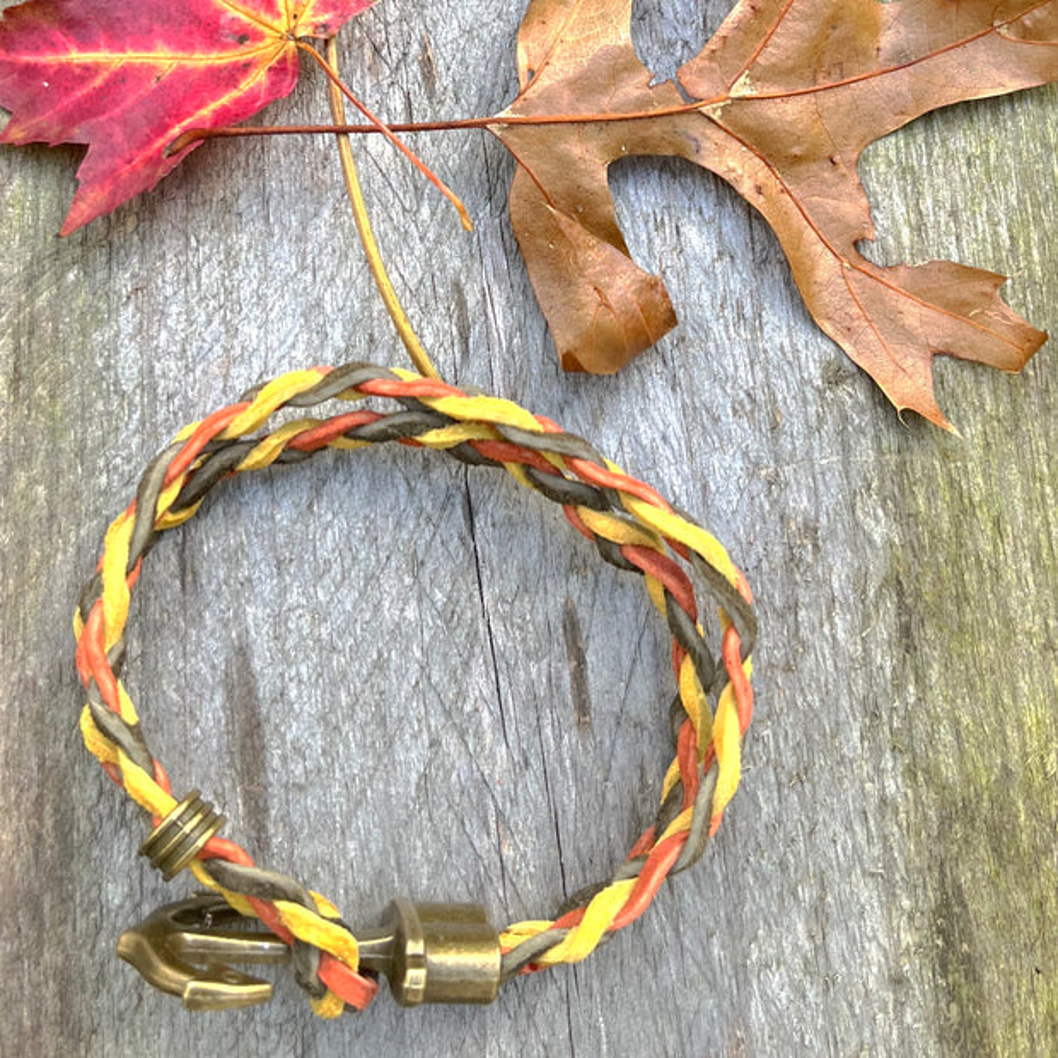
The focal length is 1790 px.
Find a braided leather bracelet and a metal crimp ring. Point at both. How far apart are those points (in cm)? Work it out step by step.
Braided leather bracelet: at (412, 932), depth ≈ 18.4 cm
Metal crimp ring: at (181, 835), depth ≈ 18.1 cm
Offset across the image ≈ 2.5 cm
Depth offset = 18.4 - 18.1 = 0.3 cm
Total distance = √(offset across the image² + depth offset²) = √(2.5² + 0.3²) = 2.5 cm
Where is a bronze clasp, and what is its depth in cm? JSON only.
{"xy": [388, 951], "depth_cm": 18.8}
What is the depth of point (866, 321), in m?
0.21
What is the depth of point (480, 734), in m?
0.20
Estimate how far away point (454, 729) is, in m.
0.20
